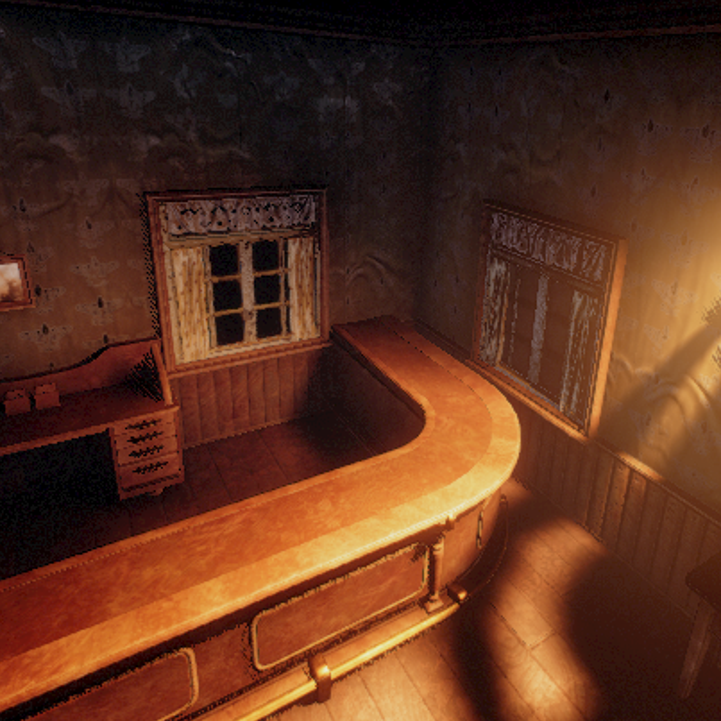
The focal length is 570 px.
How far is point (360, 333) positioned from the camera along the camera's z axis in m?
5.93

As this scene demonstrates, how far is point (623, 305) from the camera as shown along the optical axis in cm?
389

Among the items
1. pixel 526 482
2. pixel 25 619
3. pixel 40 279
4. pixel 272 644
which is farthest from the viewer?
pixel 526 482

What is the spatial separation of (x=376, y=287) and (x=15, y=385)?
3232mm

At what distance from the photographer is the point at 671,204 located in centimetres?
336

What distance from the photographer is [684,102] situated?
10.2ft

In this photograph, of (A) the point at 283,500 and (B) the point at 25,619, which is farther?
(A) the point at 283,500

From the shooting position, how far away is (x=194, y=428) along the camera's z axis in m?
5.87

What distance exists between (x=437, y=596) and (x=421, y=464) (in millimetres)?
843

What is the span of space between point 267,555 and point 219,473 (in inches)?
93.5

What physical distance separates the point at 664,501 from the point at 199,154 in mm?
4520

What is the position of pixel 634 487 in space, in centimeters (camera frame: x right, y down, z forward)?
(203, 94, 415)

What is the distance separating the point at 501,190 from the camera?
15.8 ft

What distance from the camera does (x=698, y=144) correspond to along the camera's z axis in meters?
3.10

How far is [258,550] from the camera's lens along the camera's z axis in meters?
3.36

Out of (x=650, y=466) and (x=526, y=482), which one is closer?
(x=650, y=466)

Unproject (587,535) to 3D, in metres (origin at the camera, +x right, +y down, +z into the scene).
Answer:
(1.87, 1.42, 4.68)

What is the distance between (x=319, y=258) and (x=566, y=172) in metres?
2.56

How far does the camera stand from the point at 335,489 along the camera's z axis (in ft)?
12.4

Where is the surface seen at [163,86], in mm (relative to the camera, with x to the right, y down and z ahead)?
(-1536, -2169, 4533)

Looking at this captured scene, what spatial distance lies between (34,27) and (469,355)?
4.39 metres

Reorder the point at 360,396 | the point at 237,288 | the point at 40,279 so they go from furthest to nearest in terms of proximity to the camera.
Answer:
the point at 237,288 → the point at 360,396 → the point at 40,279

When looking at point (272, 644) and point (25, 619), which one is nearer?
point (25, 619)
